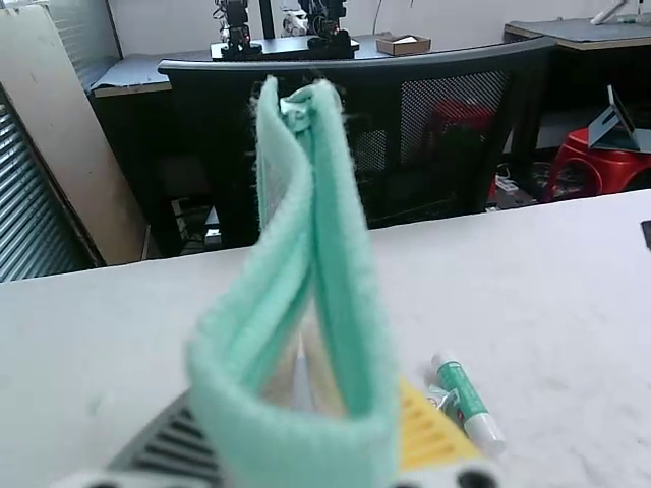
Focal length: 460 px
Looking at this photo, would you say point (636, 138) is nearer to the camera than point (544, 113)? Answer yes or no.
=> yes
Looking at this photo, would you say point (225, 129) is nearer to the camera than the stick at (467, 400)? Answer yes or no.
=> no
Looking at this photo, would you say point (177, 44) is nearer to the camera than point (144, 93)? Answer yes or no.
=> no
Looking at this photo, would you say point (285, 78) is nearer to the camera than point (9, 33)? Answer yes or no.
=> yes
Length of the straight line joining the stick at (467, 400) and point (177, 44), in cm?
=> 175.9cm
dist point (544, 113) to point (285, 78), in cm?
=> 180.2cm
